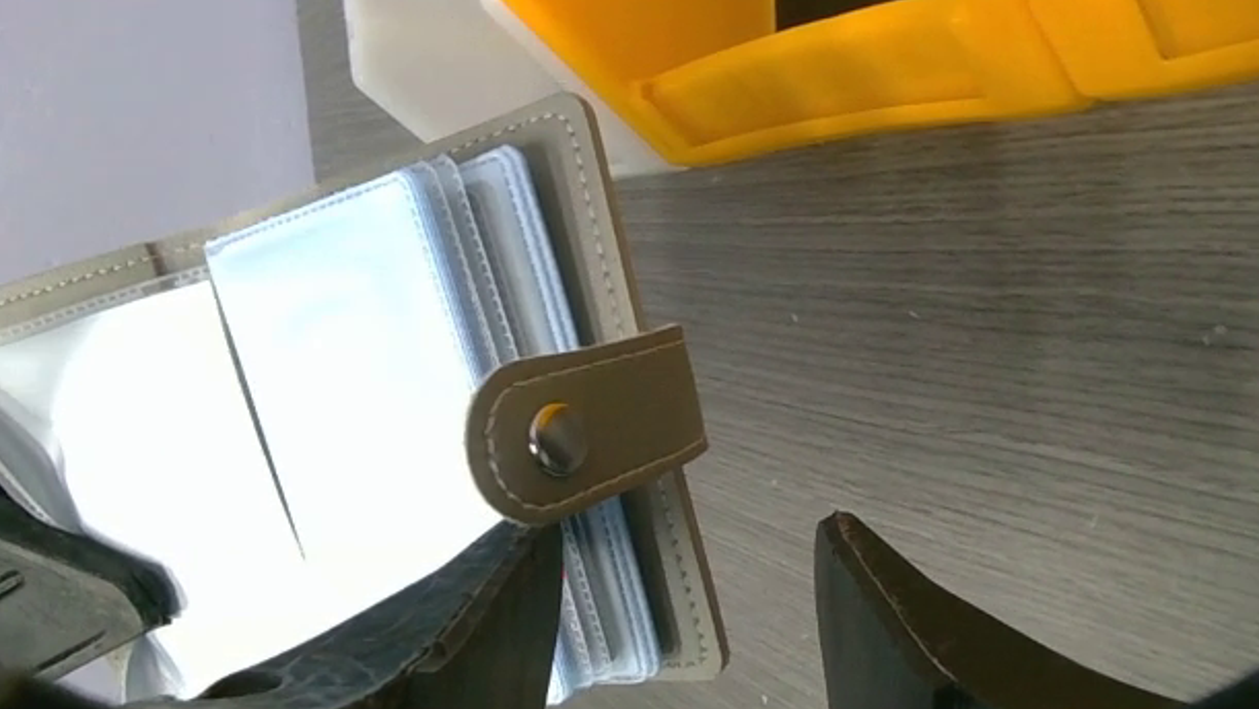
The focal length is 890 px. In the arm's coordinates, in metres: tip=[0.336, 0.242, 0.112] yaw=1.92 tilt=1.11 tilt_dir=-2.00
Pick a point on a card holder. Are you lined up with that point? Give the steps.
Card holder: at (528, 165)
Where the gripper would land if it went straight down: (687, 517)
Error right in the picture ≈ -0.019 m
Error up in the picture ≈ 0.057 m
Picture right, in the arm's axes = (cos(yaw), sin(yaw)) = (cos(1.92), sin(1.92)) = (-0.342, 0.940)
Picture up, in the arm's axes = (-sin(yaw), cos(yaw)) = (-0.940, -0.342)
Move = error right × picture right + error up × picture up = -0.019 × (-0.342, 0.940) + 0.057 × (-0.940, -0.342) = (-0.047, -0.037) m
Target = tip + move = (0.336, 0.242) + (-0.047, -0.037) = (0.289, 0.205) m
Length of the move = √((-0.047)² + (-0.037)²) = 0.060 m
Lined up (within 0.02 m)? 0.060 ≥ 0.02, so no
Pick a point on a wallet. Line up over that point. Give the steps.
Wallet: at (357, 374)
Where the gripper would land if it went straight down: (687, 517)
Error right in the picture ≈ -0.042 m
Error up in the picture ≈ 0.022 m
Picture right, in the arm's axes = (cos(yaw), sin(yaw)) = (cos(1.92), sin(1.92)) = (-0.342, 0.940)
Picture up, in the arm's axes = (-sin(yaw), cos(yaw)) = (-0.940, -0.342)
Move = error right × picture right + error up × picture up = -0.042 × (-0.342, 0.940) + 0.022 × (-0.940, -0.342) = (-0.006, -0.047) m
Target = tip + move = (0.336, 0.242) + (-0.006, -0.047) = (0.330, 0.195) m
Length of the move = √((-0.006)² + (-0.047)²) = 0.047 m
Already lined up (within 0.02 m)? 0.047 ≥ 0.02, so no
